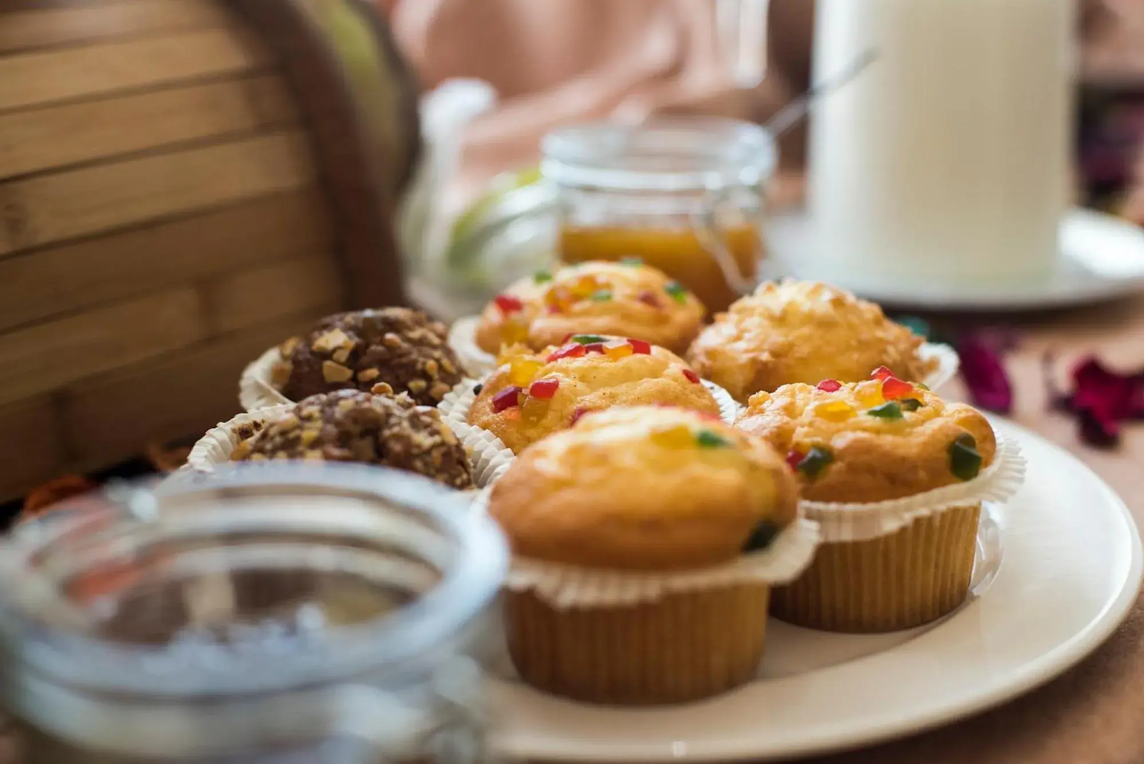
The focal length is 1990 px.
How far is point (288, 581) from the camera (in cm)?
41.1
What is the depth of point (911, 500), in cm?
50.7
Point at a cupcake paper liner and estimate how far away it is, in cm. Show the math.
Position in the image: (465, 434)
Edge pixels: (198, 440), (511, 452)
Span in the image = √((511 - 198)² + (452 - 440)²) = 313 px
Real span ≈ 8.4 cm
Distance = focal length × real span / span in the image = 1990 × 8.4 / 313 = 53.4 cm
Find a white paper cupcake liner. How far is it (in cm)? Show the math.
Position in the image: (662, 585)
Edge pixels: (504, 585), (813, 554)
Span in the image = √((813 - 504)² + (585 - 554)²) = 311 px
Real span ≈ 7.2 cm
Distance = focal length × real span / span in the image = 1990 × 7.2 / 311 = 46.1 cm
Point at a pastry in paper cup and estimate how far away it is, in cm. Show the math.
Position in the image: (644, 555)
Edge pixels: (511, 656), (779, 456)
Span in the image = √((779 - 511)² + (656 - 456)²) = 334 px
Real span ≈ 7.9 cm
Distance = focal length × real span / span in the image = 1990 × 7.9 / 334 = 47.1 cm
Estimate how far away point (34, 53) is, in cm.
59.2
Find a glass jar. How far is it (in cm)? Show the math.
Position in the image: (664, 198)
Edge pixels: (541, 168), (761, 221)
Span in the image = √((761 - 541)² + (221 - 168)²) = 226 px
Real span ≈ 8.4 cm
Distance = focal length × real span / span in the image = 1990 × 8.4 / 226 = 74.0 cm
